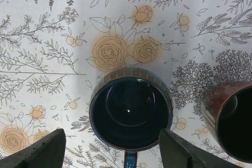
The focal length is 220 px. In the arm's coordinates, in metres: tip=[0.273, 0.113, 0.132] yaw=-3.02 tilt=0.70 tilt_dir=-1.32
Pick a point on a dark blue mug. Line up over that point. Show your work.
Dark blue mug: at (130, 109)
Where the gripper would land: (123, 103)
Offset right in the image ≈ 0.008 m
Offset up in the image ≈ -0.007 m
Image right, in the arm's axes = (cos(yaw), sin(yaw)) = (cos(-3.02), sin(-3.02)) = (-0.993, -0.121)
Image up, in the arm's axes = (-sin(yaw), cos(yaw)) = (0.121, -0.993)
Move = offset right × image right + offset up × image up = 0.008 × (-0.993, -0.121) + (-0.007) × (0.121, -0.993) = (-0.009, 0.006) m
Target = tip + move = (0.273, 0.113) + (-0.009, 0.006) = (0.264, 0.119) m
Length of the move = √((-0.009)² + 0.006²) = 0.011 m
Lined up before the move (within 0.02 m)? 0.011 < 0.02, so yes
